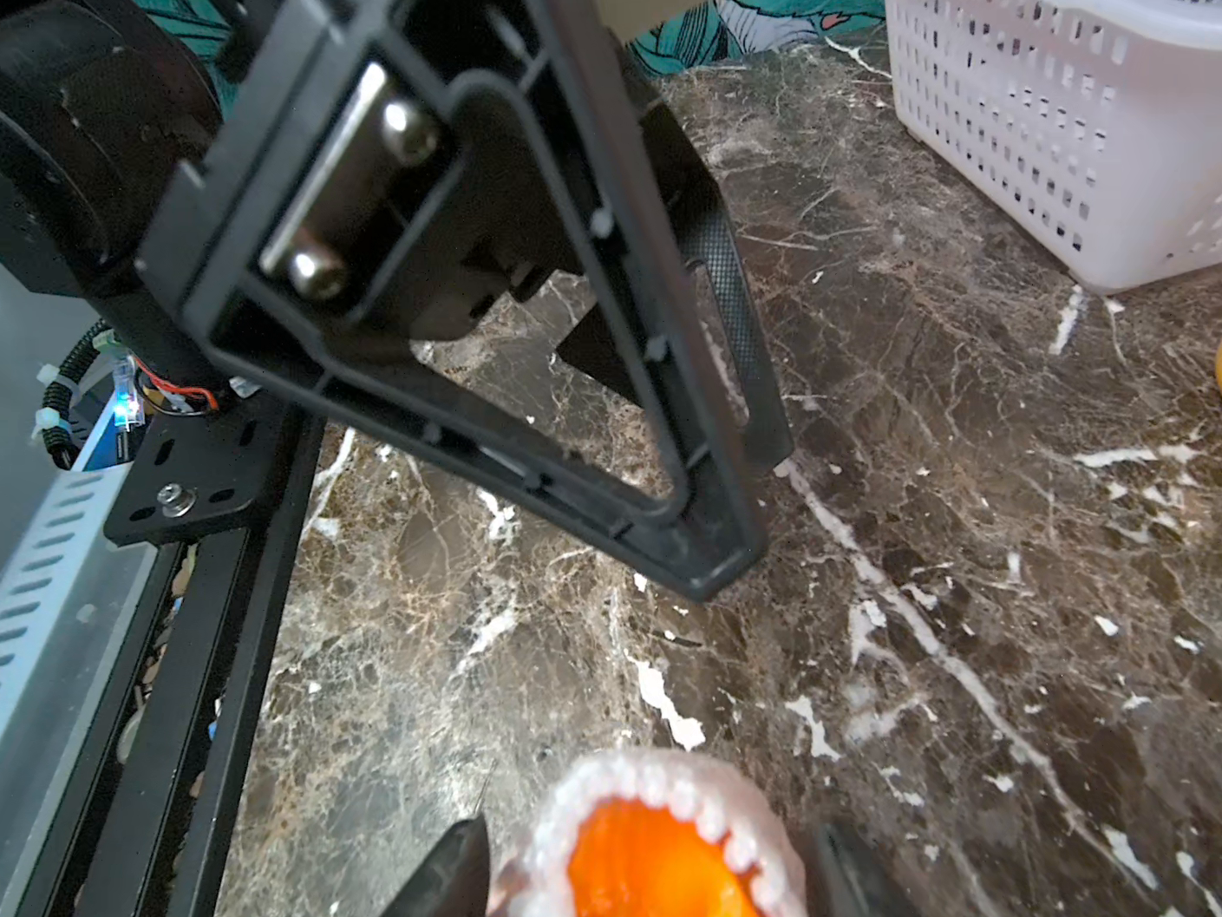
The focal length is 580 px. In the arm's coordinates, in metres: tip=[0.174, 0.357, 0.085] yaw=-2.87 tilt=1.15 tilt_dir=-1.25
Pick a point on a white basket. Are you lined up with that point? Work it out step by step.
White basket: pixel (1132, 103)
Where the gripper would land if lowered straight down: (645, 844)
Error right in the image ≈ 0.164 m
Error up in the image ≈ 0.202 m
Image right, in the arm's axes = (cos(yaw), sin(yaw)) = (cos(-2.87), sin(-2.87)) = (-0.963, -0.268)
Image up, in the arm's axes = (-sin(yaw), cos(yaw)) = (0.268, -0.963)
Move = error right · image right + error up · image up = 0.164 · (-0.963, -0.268) + 0.202 · (0.268, -0.963) = (-0.104, -0.238) m
New position = tip + move = (0.174, 0.357) + (-0.104, -0.238) = (0.070, 0.119) m
Length of the move = √((-0.104)² + (-0.238)²) = 0.260 m
Lined up (within 0.02 m)? 0.260 ≥ 0.02, so no
